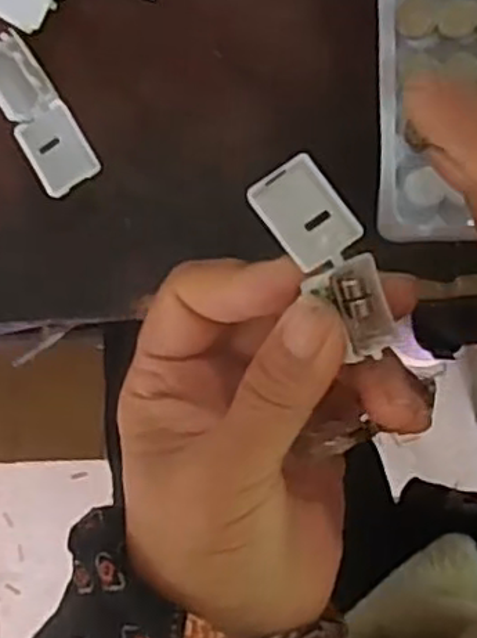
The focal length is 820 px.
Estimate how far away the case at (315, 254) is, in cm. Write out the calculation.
Endpoints: (277, 170), (390, 350)
Real size ≈ 5.7 cm
Size in pixels = √((390 - 277)² + (350 - 170)²) = 213 px
Depth = focal length × real size / size in pixels = 820 × 5.7 / 213 = 21.9 cm
